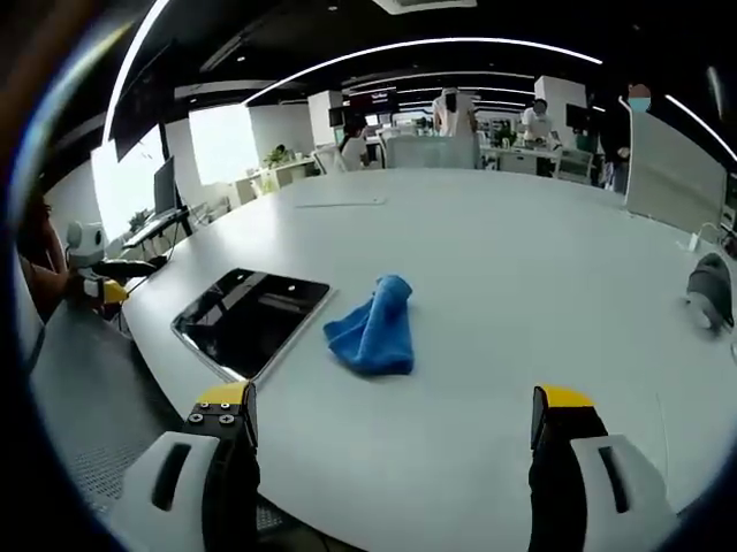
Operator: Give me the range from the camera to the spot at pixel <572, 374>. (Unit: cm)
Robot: 14.6 centimeters.
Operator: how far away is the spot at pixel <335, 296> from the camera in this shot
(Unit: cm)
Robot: 28.1 centimeters.
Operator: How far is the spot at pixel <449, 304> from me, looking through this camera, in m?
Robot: 0.245 meters.
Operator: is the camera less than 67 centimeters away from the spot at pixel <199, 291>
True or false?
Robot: True.
